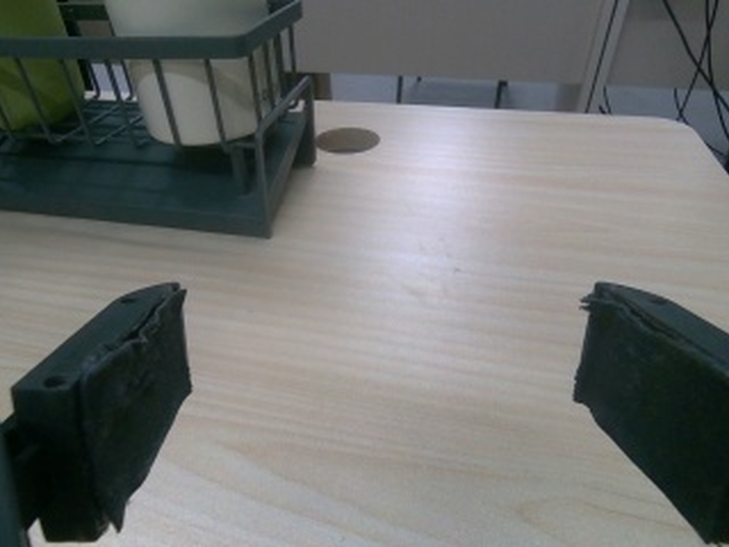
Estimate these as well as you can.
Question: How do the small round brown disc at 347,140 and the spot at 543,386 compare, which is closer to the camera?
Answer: the spot at 543,386

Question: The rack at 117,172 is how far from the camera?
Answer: around 296 mm

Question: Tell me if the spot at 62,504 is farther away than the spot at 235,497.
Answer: no

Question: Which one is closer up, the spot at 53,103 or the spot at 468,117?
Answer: the spot at 53,103

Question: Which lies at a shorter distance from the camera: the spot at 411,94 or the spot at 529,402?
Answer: the spot at 529,402

